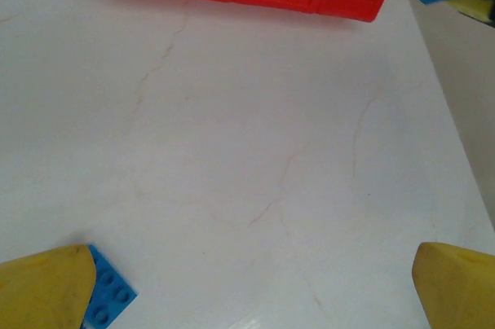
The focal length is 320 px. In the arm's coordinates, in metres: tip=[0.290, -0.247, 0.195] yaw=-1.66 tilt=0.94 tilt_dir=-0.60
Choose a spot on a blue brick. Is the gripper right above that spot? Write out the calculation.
Blue brick: pixel (112, 296)
Spot straight below the gripper: (117, 256)
Offset right in the picture ≈ -0.005 m
Offset up in the picture ≈ -0.025 m
Picture right, in the arm's axes = (cos(yaw), sin(yaw)) = (cos(-1.66), sin(-1.66)) = (-0.089, -0.996)
Picture up, in the arm's axes = (-sin(yaw), cos(yaw)) = (0.996, -0.089)
Move = offset right * picture right + offset up * picture up = -0.005 * (-0.089, -0.996) + (-0.025) * (0.996, -0.089) = (-0.024, 0.007) m
Target = tip + move = (0.290, -0.247) + (-0.024, 0.007) = (0.266, -0.240) m
Distance to move = sqrt((-0.024)^2 + 0.007^2) = 0.025 m
Lined up (within 0.02 m)? 0.025 >= 0.02, so no
